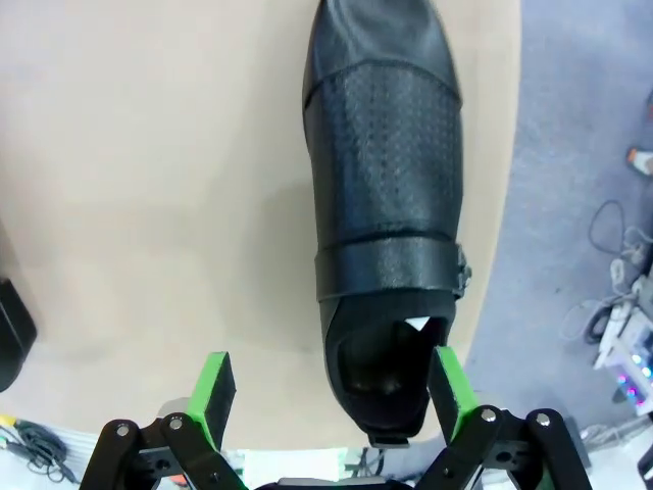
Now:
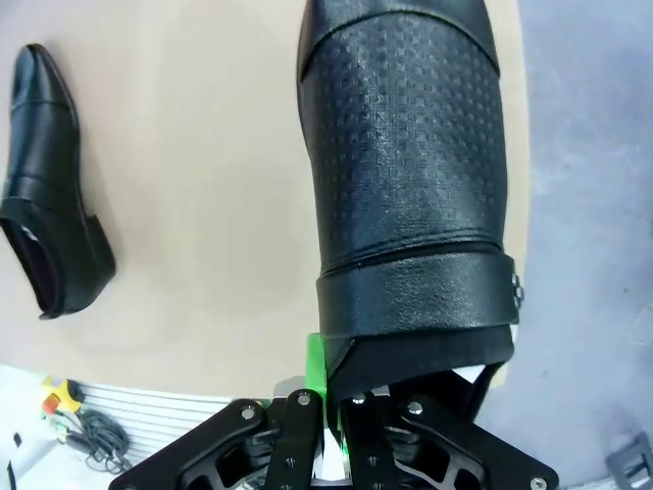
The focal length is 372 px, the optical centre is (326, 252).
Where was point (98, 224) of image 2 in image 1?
[12, 288]
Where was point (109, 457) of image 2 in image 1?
[49, 464]
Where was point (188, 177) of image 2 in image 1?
[103, 256]
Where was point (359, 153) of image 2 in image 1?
moved
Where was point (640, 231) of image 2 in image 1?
[578, 236]
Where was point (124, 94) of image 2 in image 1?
[24, 152]
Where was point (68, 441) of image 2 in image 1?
[9, 448]
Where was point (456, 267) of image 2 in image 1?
moved
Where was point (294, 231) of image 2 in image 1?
[226, 320]
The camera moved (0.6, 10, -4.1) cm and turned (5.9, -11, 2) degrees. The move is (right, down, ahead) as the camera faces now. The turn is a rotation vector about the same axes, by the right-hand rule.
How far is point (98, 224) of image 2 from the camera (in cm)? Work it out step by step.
In image 1: (12, 288)
Lens distortion: too large to triangulate
Depth ~ 33.2 cm
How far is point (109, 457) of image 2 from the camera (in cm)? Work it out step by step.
In image 1: (49, 464)
Lens distortion: too large to triangulate
Depth ~ 72.2 cm
